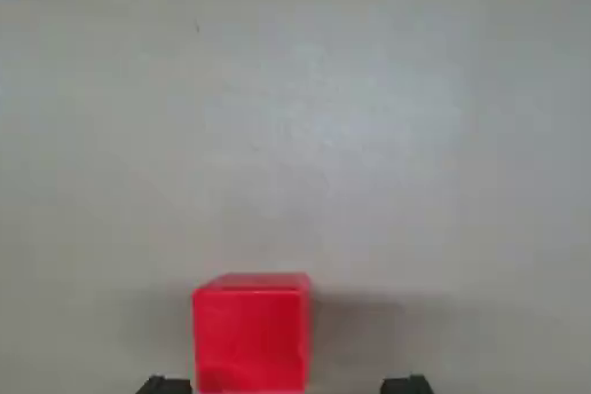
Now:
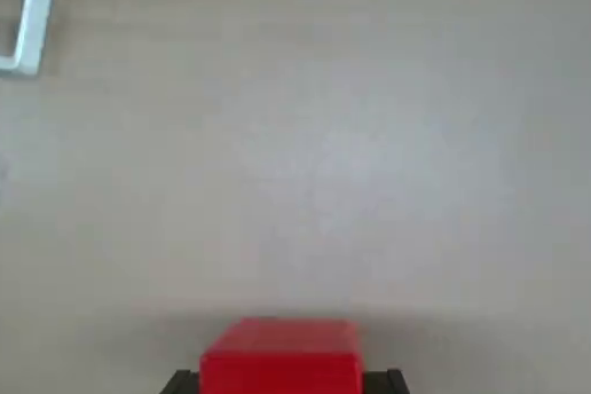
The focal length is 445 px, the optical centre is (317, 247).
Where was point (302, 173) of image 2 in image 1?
[276, 83]
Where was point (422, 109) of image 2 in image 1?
[386, 20]
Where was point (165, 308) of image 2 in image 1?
[151, 212]
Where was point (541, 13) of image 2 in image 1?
out of view
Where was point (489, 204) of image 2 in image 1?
[448, 109]
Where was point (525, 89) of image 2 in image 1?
[482, 0]
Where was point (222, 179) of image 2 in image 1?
[201, 90]
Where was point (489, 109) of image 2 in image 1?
[449, 19]
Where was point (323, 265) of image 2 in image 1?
[296, 168]
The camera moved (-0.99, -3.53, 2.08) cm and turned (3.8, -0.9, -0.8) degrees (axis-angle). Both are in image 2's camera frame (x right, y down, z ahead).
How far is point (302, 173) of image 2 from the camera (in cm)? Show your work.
In image 1: (276, 83)
Lens distortion: small
Corrected for the turn = (276, 83) rotated by (-3.8, 0.9, 0.8) degrees = (286, 115)
Disparity in y = 115 - 173 = -58 px
Pixels from centre = 115 - 247 = -132 px
Depth = (focal length · move down - pixels from centre · move ahead) / disparity = (445 · (-3.53) - (-132) · 2.08) / (-58) = (-1570.85 - (-274.56)) / (-58) = -1296.29 / (-58) = 22.3 cm
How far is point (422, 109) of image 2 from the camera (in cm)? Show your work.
In image 1: (386, 20)
Lens distortion: small
Corrected for the turn = (386, 20) rotated by (-3.8, 0.9, 0.8) degrees = (394, 56)
Disparity in y = 56 - 109 = -53 px
Pixels from centre = 56 - 247 = -191 px
Depth = (focal length · move down - pixels from centre · move ahead) / disparity = (445 · (-3.53) - (-191) · 2.08) / (-53) = (-1570.85 - (-397.28)) / (-53) = -1173.57 / (-53) = 22.1 cm
